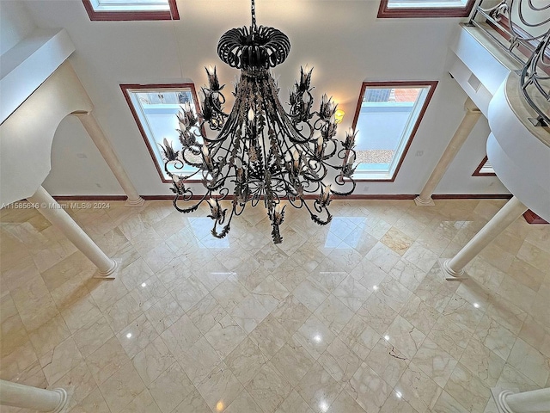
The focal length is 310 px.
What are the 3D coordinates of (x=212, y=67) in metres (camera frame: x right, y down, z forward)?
(-0.47, -1.04, 2.30)

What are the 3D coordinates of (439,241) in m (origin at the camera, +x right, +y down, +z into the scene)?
(2.81, 0.59, 5.26)

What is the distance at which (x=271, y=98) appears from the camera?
1.97m

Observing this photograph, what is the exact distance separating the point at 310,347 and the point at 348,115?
3.35 meters

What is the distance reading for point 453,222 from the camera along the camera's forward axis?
5539 mm

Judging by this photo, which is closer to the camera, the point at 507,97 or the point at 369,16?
the point at 507,97

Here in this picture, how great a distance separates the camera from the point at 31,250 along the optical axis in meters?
5.21

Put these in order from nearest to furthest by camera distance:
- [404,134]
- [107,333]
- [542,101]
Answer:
[542,101], [107,333], [404,134]

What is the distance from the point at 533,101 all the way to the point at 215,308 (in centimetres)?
421

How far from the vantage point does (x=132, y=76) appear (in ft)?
13.6

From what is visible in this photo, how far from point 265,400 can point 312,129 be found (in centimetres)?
324

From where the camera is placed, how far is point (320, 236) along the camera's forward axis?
5363 millimetres

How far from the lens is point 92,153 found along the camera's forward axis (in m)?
5.22

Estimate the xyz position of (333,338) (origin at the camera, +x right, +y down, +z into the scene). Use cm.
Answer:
(80, 179, 417)

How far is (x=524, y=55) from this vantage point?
9.81ft

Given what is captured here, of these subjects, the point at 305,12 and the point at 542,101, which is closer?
the point at 542,101

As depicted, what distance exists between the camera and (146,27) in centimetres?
366

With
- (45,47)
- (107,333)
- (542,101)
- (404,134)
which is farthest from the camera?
(404,134)

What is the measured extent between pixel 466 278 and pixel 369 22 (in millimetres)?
3924

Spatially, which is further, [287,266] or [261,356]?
[287,266]

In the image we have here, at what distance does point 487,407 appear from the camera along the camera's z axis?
3.60 m

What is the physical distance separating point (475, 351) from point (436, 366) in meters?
0.58

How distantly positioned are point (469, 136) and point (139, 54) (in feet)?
16.5
